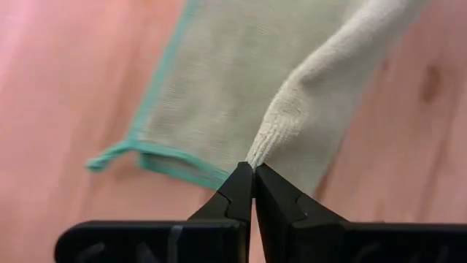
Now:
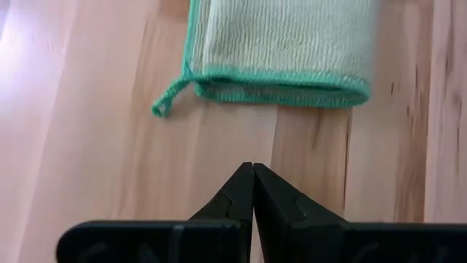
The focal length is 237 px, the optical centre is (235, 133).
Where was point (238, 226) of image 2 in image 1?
on the gripper
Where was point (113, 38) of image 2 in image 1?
out of view
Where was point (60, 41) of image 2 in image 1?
out of view
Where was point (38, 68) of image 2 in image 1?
out of view
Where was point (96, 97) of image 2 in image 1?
out of view
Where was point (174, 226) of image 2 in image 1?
on the gripper
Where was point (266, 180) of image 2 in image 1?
on the gripper
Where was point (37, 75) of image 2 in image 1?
out of view
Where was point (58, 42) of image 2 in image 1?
out of view
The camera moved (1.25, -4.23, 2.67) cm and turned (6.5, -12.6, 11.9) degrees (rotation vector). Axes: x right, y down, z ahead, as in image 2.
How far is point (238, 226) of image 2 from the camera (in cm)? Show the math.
In image 1: it moves with the camera, so can't triangulate
Estimated depth ≈ 3.6 cm
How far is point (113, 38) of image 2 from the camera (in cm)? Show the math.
In image 1: out of view, so can't triangulate
Estimated depth ≈ 13.8 cm
